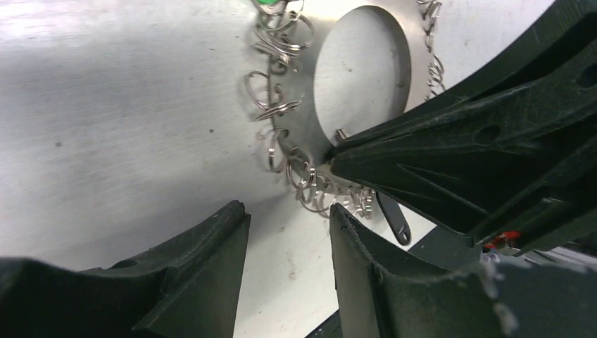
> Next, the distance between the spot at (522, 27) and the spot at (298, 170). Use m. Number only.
0.351
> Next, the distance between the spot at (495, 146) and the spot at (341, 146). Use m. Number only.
0.079
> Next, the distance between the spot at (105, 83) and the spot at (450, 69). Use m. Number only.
0.256
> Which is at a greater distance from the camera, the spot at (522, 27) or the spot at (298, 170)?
spot at (522, 27)
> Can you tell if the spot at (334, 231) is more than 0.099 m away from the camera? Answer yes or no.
Yes
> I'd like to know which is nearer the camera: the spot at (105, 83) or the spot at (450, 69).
spot at (105, 83)
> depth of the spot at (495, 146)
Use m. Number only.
0.111
